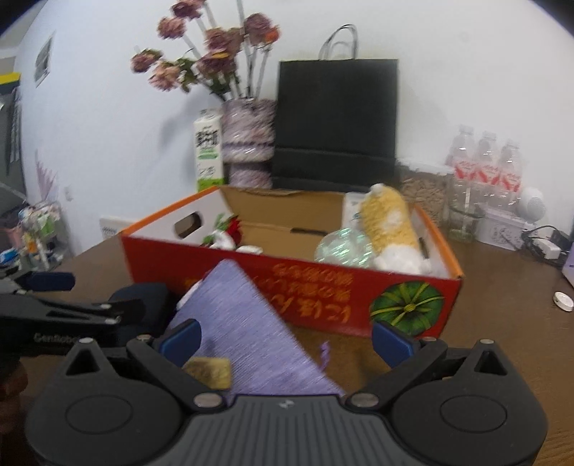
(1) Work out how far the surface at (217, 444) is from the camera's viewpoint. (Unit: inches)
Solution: 1.6 inches.
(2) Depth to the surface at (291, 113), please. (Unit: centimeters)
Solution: 49.6 centimeters.
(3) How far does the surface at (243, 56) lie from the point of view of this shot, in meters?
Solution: 0.485 meters.
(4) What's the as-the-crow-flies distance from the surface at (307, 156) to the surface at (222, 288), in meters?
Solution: 0.406 meters.
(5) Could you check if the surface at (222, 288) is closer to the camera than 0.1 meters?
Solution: No.
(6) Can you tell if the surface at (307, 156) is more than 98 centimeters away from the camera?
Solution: No.
